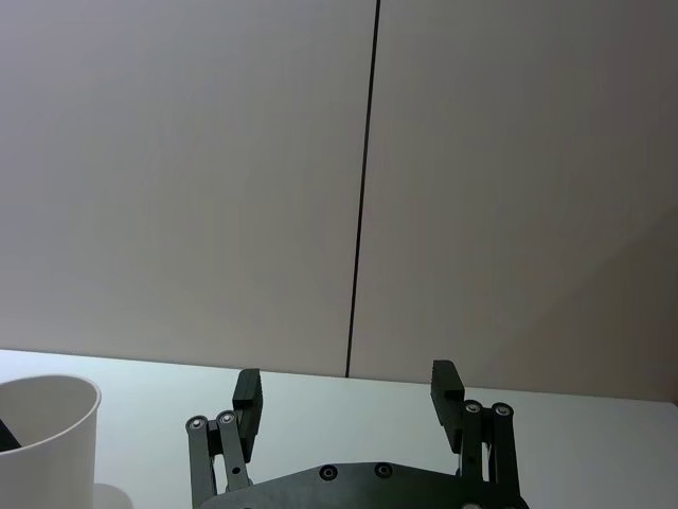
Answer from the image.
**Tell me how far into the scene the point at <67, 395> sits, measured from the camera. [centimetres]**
30.4 cm.

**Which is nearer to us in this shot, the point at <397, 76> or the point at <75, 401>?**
The point at <75, 401>.

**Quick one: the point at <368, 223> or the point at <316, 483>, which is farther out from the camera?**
The point at <368, 223>.

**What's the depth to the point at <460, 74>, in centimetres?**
44.3 cm.

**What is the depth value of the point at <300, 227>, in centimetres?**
49.7 cm.

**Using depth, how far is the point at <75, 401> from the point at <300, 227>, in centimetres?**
28.1 cm.

